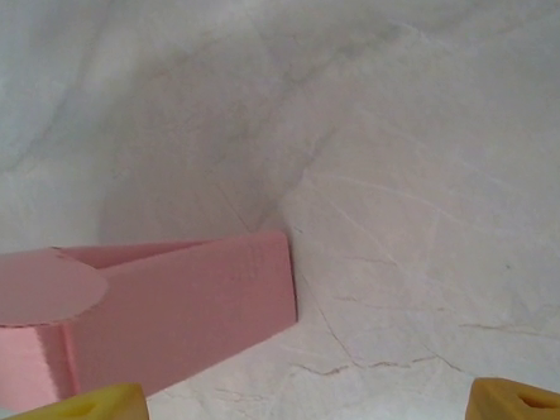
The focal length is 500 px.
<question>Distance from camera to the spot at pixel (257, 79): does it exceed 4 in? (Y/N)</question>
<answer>Y</answer>
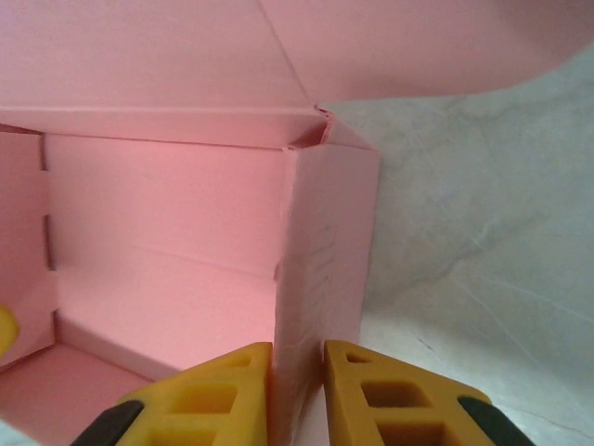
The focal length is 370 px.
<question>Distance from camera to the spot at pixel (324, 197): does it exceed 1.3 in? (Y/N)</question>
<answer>Y</answer>
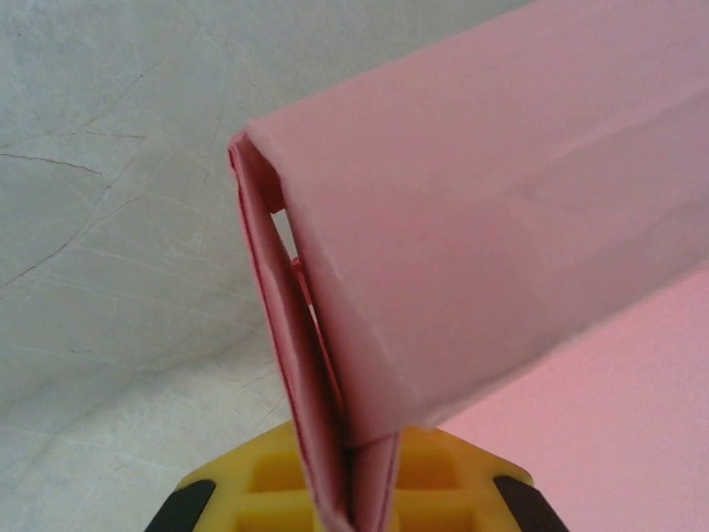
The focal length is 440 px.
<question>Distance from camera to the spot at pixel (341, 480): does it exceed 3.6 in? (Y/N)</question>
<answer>N</answer>
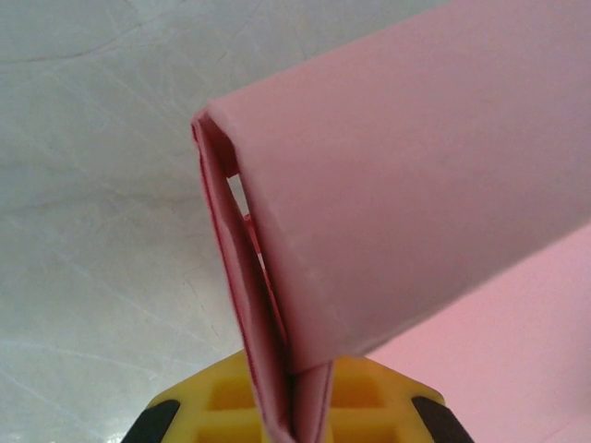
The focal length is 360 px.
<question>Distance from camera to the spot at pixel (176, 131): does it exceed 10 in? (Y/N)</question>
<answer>N</answer>
